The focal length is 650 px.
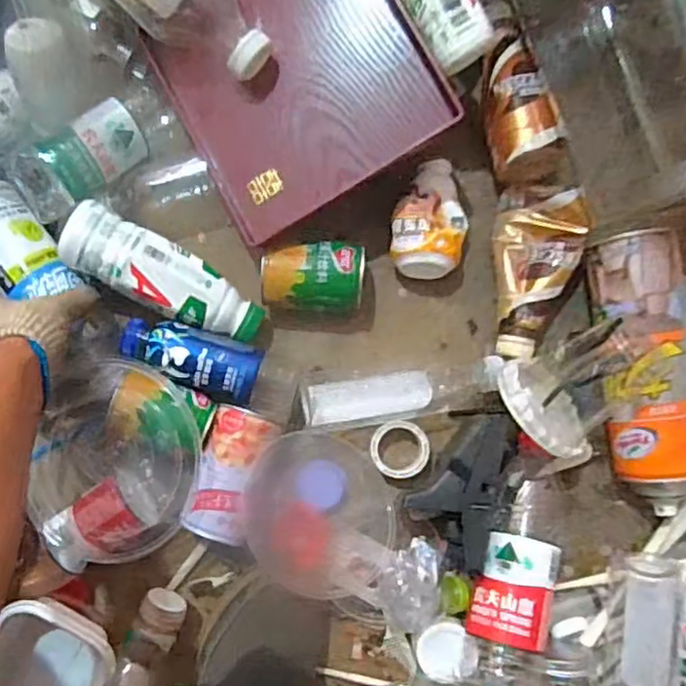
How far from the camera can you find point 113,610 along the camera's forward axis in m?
0.59

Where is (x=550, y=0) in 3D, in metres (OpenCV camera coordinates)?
(0.176, -0.302, 0.639)

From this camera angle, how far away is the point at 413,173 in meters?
0.62

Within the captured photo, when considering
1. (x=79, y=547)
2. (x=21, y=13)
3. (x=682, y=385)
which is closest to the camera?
(x=21, y=13)

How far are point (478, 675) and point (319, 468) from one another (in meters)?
0.23

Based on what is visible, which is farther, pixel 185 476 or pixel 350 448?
pixel 350 448

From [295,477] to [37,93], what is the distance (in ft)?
1.36

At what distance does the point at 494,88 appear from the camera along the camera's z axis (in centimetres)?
61.4

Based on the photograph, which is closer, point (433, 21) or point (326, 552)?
point (433, 21)

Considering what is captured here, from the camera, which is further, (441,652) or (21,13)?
(441,652)

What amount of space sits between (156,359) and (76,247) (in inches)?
4.72

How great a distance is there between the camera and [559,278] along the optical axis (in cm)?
61.8

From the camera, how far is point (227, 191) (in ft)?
1.94

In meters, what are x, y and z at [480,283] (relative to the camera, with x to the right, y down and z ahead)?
(0.123, -0.054, 0.648)

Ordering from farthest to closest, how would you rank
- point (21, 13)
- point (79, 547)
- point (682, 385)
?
point (682, 385) > point (79, 547) > point (21, 13)

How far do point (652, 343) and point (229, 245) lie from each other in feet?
1.26

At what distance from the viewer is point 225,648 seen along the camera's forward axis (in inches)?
22.21

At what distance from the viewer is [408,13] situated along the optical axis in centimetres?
53.8

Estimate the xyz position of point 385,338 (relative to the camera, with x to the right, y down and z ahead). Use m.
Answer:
(0.035, -0.002, 0.652)

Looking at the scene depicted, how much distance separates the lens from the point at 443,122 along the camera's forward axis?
543 mm

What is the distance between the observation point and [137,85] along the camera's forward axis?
60.0 cm

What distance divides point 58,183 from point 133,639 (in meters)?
0.42

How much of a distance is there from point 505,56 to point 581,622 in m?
0.50
